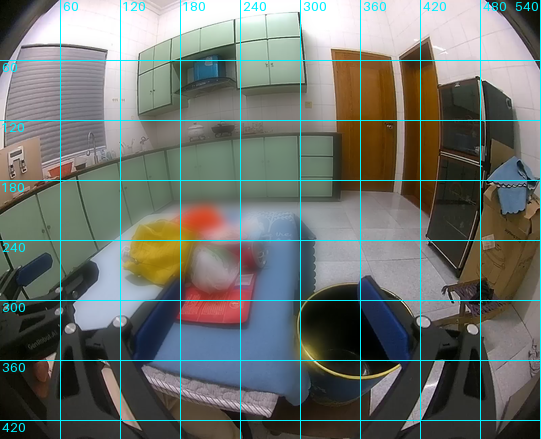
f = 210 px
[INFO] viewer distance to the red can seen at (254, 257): 0.38 m
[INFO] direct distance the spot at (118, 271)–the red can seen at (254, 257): 0.34 m
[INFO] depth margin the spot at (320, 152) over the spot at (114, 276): 1.71 m
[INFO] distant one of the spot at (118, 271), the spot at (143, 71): the spot at (143, 71)
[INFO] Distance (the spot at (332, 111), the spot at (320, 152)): 0.78 m
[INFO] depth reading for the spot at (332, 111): 2.33 m
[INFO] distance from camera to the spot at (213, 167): 2.32 m
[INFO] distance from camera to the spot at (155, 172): 2.15 m
